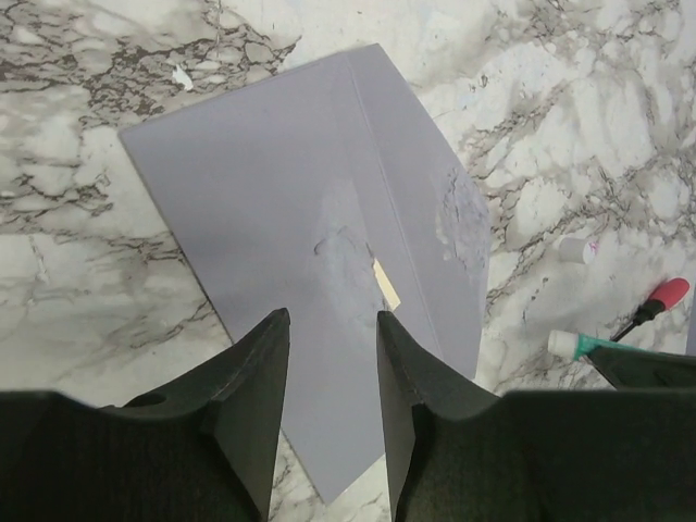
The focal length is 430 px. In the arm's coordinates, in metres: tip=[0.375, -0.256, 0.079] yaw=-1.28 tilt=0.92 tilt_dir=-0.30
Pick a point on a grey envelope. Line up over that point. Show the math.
Grey envelope: pixel (302, 176)
Going straight down, the gripper lands at: (256, 290)
Offset right in the image ≈ 0.024 m
Offset up in the image ≈ 0.053 m
Image right, in the arm's axes = (cos(yaw), sin(yaw)) = (cos(-1.28), sin(-1.28)) = (0.287, -0.958)
Image up, in the arm's axes = (-sin(yaw), cos(yaw)) = (0.958, 0.287)
Move = offset right × image right + offset up × image up = 0.024 × (0.287, -0.958) + 0.053 × (0.958, 0.287) = (0.058, -0.008) m
Target = tip + move = (0.375, -0.256) + (0.058, -0.008) = (0.433, -0.264) m
Length of the move = √(0.058² + (-0.008)²) = 0.059 m
Already lined up (within 0.02 m)? 0.059 ≥ 0.02, so no
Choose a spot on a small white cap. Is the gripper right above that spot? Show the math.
Small white cap: pixel (561, 342)
Going straight down, the gripper lands at: (256, 290)
Offset right in the image ≈ 0.214 m
Offset up in the image ≈ -0.058 m
Image right, in the arm's axes = (cos(yaw), sin(yaw)) = (cos(-1.28), sin(-1.28)) = (0.287, -0.958)
Image up, in the arm's axes = (-sin(yaw), cos(yaw)) = (0.958, 0.287)
Move = offset right × image right + offset up × image up = 0.214 × (0.287, -0.958) + (-0.058) × (0.958, 0.287) = (0.006, -0.222) m
Target = tip + move = (0.375, -0.256) + (0.006, -0.222) = (0.381, -0.478) m
Length of the move = √(0.006² + (-0.222)²) = 0.222 m
Lined up (within 0.02 m)? 0.222 ≥ 0.02, so no
